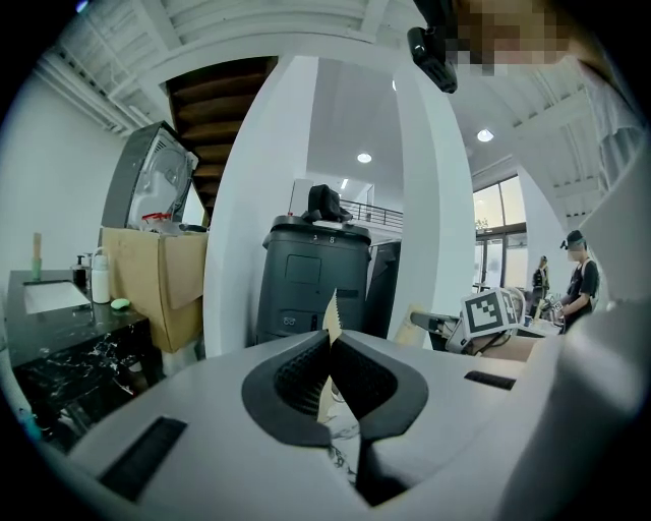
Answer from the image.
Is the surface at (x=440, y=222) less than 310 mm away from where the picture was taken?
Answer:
No.
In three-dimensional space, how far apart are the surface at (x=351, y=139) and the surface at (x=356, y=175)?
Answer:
About 1825 mm.
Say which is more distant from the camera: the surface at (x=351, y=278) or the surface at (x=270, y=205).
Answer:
The surface at (x=270, y=205).
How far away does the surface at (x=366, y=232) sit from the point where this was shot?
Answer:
About 729 mm.
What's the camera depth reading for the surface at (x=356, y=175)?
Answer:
About 6262 mm.
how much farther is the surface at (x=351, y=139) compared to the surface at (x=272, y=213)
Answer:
About 3354 mm.
